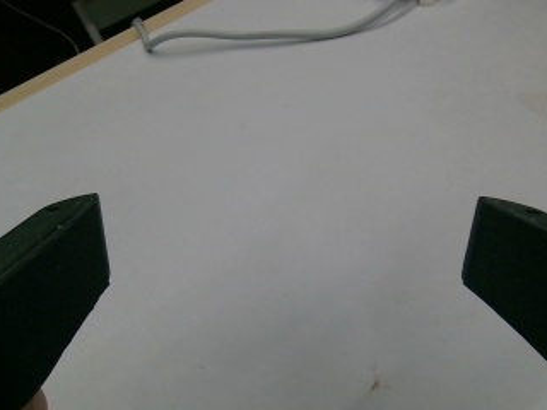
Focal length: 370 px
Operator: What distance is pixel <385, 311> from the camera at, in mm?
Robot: In camera coordinates, pixel <385, 311> has a depth of 169mm.
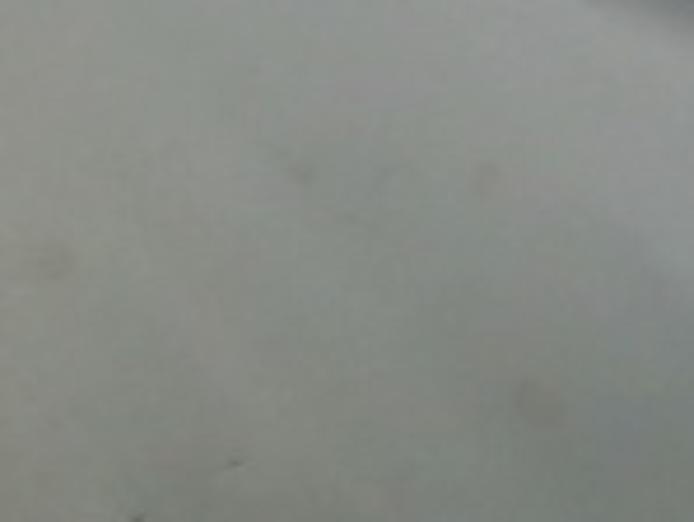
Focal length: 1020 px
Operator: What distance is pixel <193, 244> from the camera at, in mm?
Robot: In camera coordinates, pixel <193, 244> has a depth of 184mm.
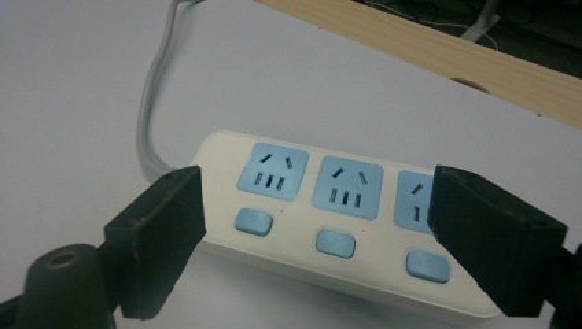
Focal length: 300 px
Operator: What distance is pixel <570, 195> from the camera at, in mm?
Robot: In camera coordinates, pixel <570, 195> has a depth of 181mm.
